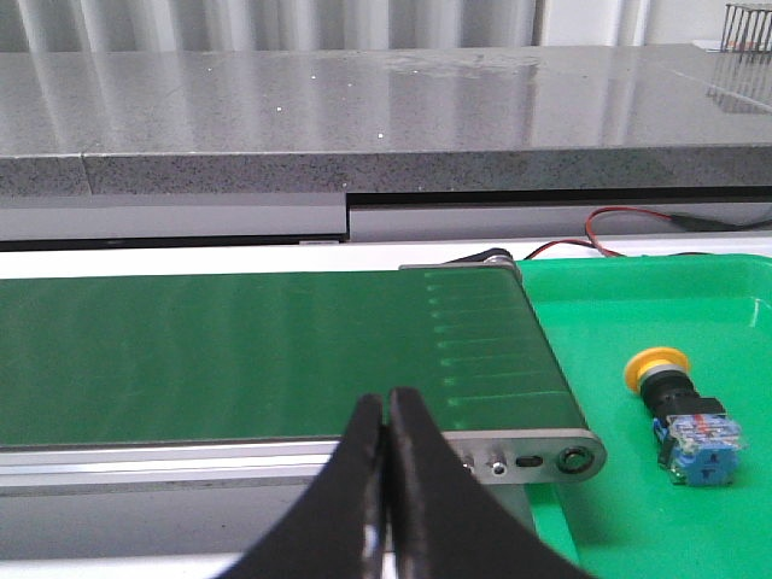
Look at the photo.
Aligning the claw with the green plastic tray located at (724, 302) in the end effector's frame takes 26 cm right and 11 cm down.
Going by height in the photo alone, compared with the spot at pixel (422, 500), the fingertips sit higher.
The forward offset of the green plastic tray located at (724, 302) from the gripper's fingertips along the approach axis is 34 cm.
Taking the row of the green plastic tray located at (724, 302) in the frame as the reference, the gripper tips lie below it.
